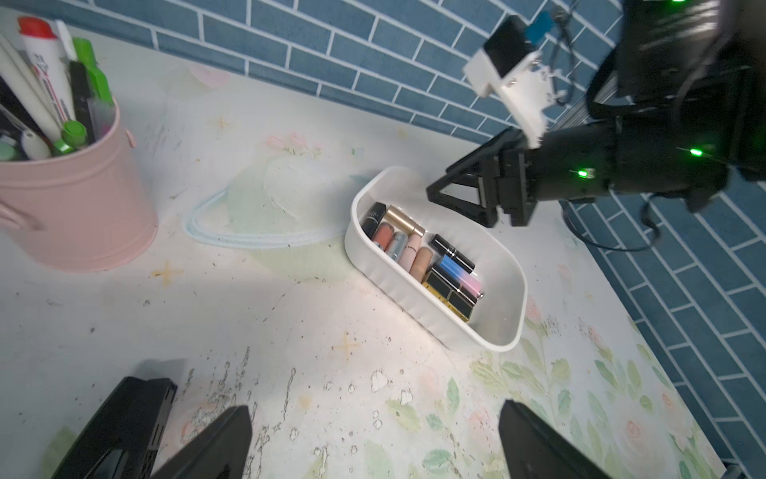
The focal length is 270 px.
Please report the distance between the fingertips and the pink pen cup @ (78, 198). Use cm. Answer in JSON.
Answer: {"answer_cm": 23.1}
